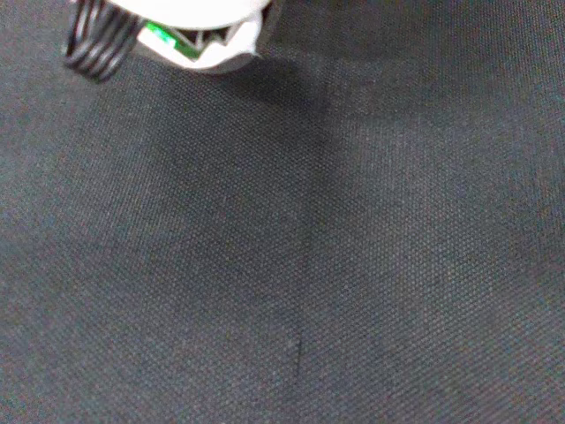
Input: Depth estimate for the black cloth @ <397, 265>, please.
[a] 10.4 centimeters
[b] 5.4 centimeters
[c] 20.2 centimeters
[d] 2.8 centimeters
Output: a
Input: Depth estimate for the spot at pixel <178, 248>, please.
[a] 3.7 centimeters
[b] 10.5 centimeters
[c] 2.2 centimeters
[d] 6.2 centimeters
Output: b
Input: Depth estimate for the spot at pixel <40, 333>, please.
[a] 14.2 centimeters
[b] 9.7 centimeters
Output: b
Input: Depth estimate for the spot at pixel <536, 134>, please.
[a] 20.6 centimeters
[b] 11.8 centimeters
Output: b
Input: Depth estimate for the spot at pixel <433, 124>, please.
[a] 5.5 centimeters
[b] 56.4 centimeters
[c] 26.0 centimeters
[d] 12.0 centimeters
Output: d
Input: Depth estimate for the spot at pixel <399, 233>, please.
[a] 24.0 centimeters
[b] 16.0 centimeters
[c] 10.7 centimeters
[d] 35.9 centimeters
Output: c
